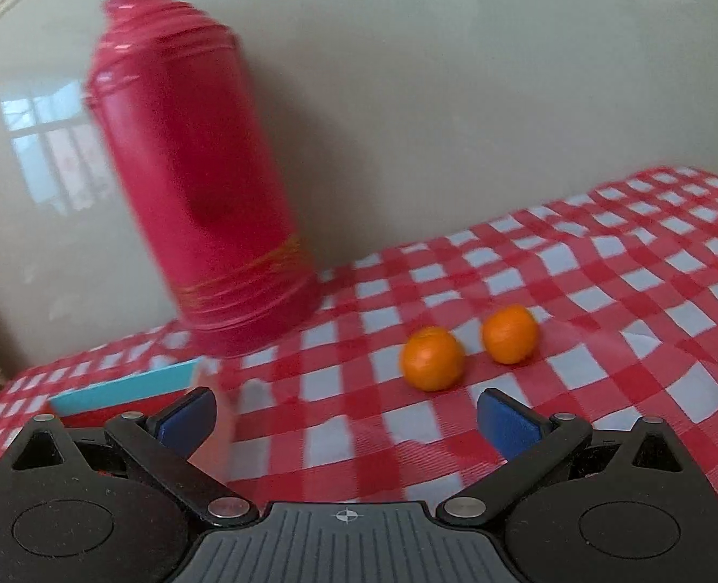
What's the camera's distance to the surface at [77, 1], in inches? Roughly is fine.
Roughly 12 in.
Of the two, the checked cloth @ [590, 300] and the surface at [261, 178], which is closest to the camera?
The checked cloth @ [590, 300].
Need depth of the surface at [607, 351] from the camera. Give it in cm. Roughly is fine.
23 cm.
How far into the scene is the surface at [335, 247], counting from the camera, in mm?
Its depth is about 482 mm.
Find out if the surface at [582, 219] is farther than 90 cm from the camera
No.
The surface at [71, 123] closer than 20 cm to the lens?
No.
